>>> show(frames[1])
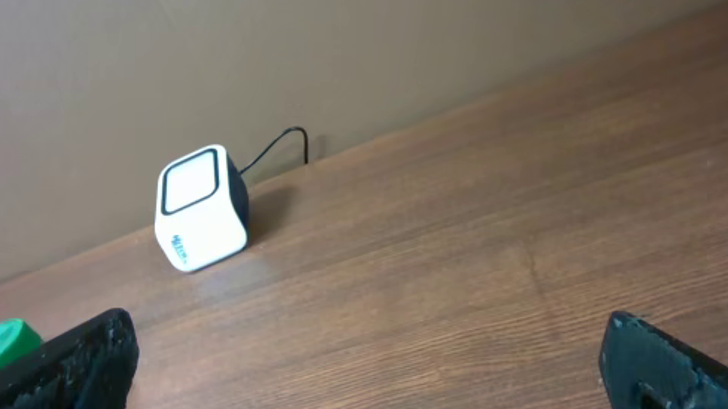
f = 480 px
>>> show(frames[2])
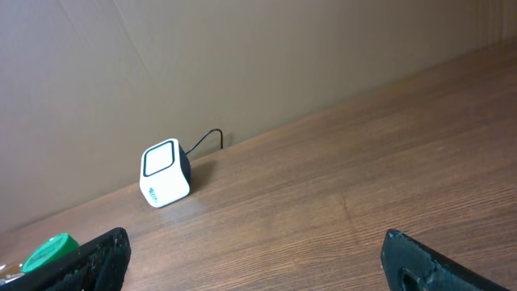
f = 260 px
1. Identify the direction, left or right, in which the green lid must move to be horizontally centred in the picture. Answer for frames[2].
right
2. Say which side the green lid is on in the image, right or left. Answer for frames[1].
left
